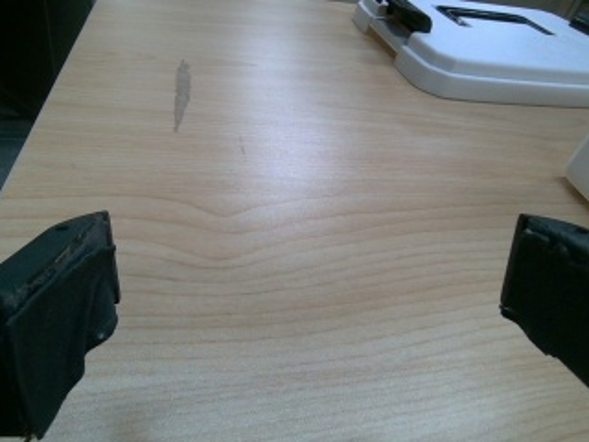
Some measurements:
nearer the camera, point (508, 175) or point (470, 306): Point (470, 306)
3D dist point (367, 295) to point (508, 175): 13.8 cm
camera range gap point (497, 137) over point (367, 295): 11.8 cm
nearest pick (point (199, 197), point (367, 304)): Point (367, 304)
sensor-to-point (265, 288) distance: 14.5 cm
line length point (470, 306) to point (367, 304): 4.2 cm
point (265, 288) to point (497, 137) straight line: 20.6 cm
